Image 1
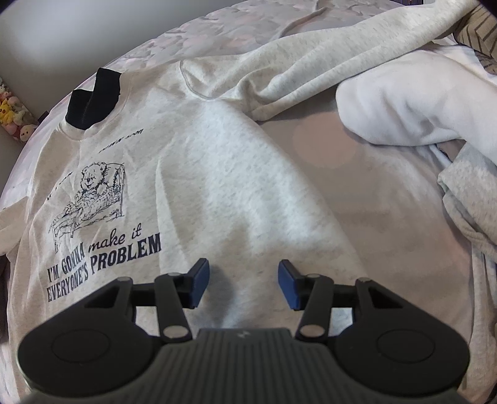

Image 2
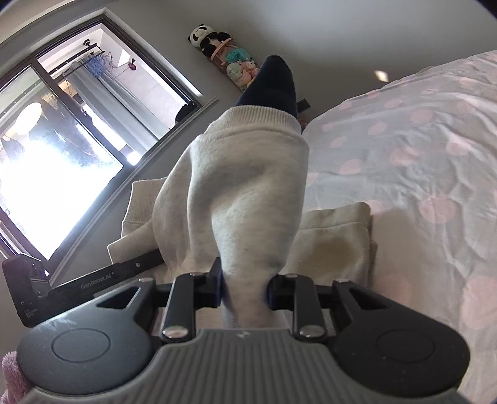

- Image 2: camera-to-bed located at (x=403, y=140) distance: 0.451 meters
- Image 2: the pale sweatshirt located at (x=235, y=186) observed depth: 0.133 meters
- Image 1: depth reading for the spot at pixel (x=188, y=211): 0.203 meters
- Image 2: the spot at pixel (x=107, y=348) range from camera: 0.043 meters
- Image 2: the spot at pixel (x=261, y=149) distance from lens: 0.130 meters
